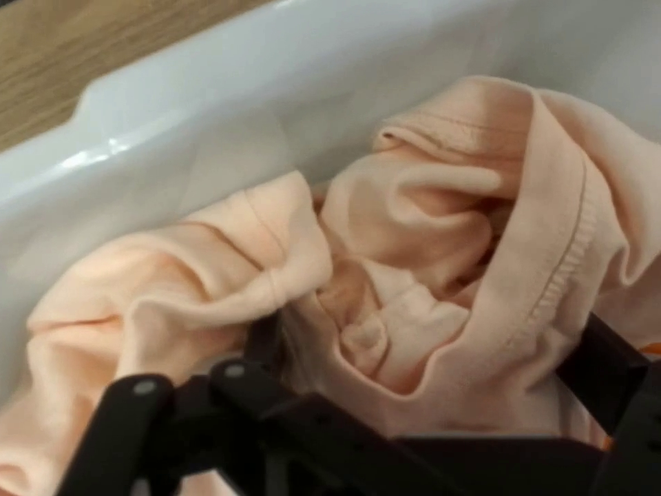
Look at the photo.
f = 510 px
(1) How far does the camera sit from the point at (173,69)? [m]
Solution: Depth: 0.098 metres.
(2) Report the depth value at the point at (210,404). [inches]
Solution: Somewhere near 4.3 inches.
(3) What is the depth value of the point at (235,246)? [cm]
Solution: Depth: 14.0 centimetres.
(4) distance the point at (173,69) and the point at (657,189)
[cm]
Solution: The distance is about 11.9 centimetres.
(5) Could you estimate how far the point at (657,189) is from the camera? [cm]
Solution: It's 13.0 centimetres away.
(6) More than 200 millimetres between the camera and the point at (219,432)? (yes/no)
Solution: no
